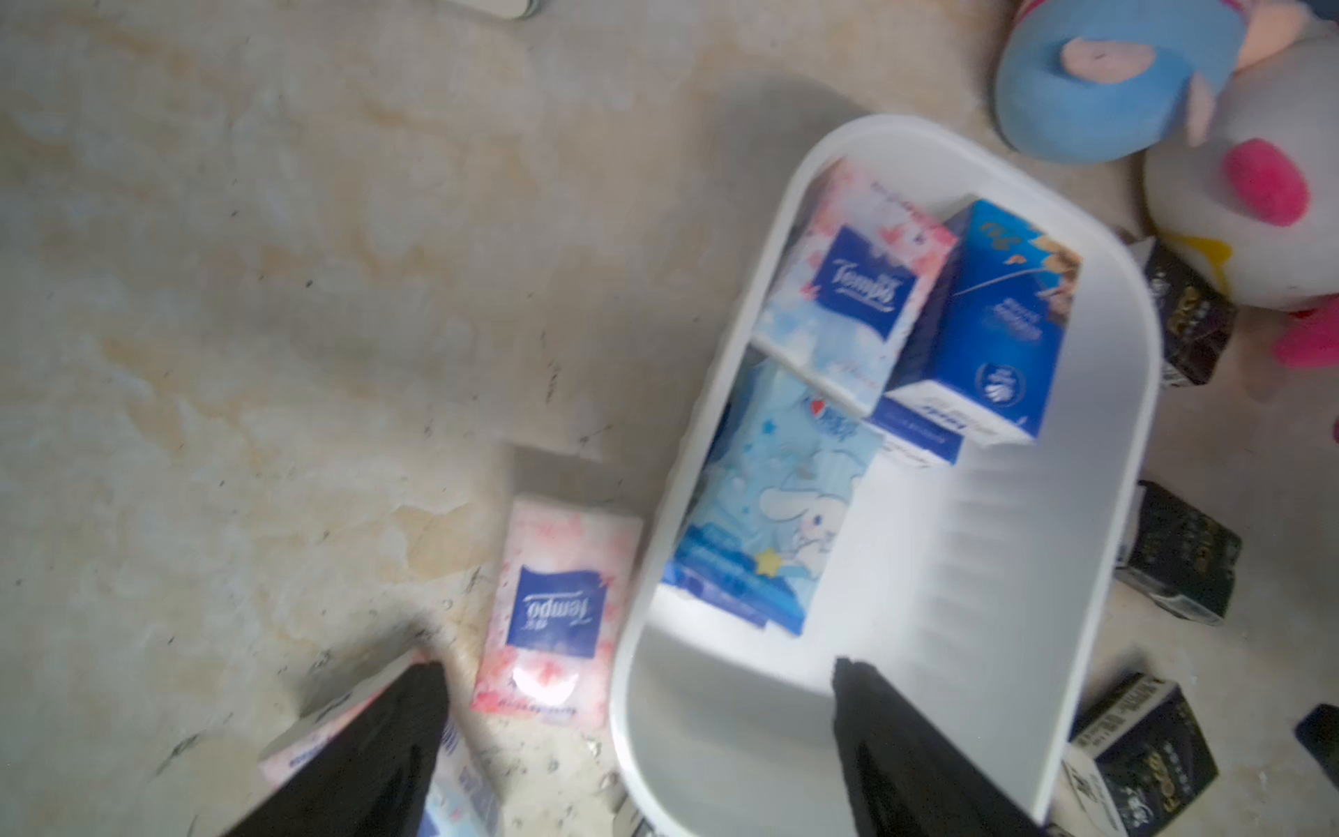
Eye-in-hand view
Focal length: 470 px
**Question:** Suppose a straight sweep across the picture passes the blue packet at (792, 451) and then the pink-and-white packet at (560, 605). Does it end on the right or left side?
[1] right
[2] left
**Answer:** 2

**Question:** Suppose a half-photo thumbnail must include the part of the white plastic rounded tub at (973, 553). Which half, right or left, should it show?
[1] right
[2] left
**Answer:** 1

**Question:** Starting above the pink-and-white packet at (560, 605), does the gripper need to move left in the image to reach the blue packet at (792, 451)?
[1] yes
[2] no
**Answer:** 2

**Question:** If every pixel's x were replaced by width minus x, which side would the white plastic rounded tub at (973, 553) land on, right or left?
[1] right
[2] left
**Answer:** 2

